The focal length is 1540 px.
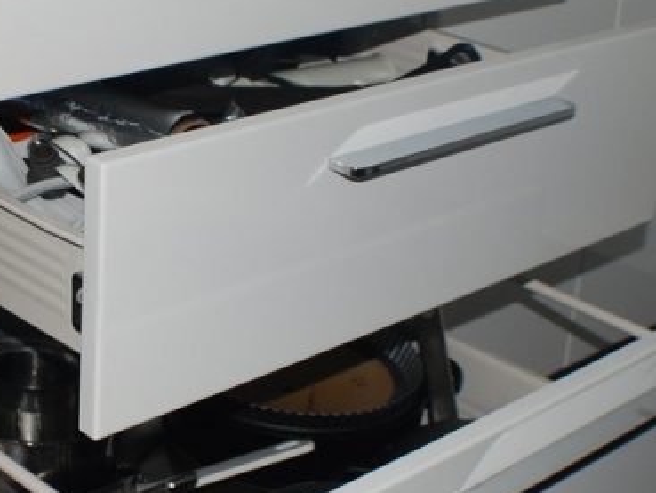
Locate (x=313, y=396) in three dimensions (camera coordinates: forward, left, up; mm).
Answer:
(1411, 14, -136)

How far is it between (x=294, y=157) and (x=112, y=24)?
15 cm

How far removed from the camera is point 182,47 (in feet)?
3.51

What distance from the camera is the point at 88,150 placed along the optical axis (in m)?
1.14

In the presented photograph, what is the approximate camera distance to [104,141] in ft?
3.76

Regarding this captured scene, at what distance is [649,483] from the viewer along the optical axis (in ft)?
4.08

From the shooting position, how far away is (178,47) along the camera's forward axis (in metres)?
1.07

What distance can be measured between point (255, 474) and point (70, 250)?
376 millimetres

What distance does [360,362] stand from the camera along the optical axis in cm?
142

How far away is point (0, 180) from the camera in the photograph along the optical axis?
1.09 m

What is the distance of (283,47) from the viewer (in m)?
1.45

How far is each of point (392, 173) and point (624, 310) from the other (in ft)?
2.88

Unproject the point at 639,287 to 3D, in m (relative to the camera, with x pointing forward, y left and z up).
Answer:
(1.91, -0.37, -0.05)

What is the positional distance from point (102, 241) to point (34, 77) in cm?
13

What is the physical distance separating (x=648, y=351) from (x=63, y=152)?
0.46m

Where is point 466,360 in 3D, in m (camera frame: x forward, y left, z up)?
(1.53, -0.13, -0.11)

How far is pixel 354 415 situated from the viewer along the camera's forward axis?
1.27 m
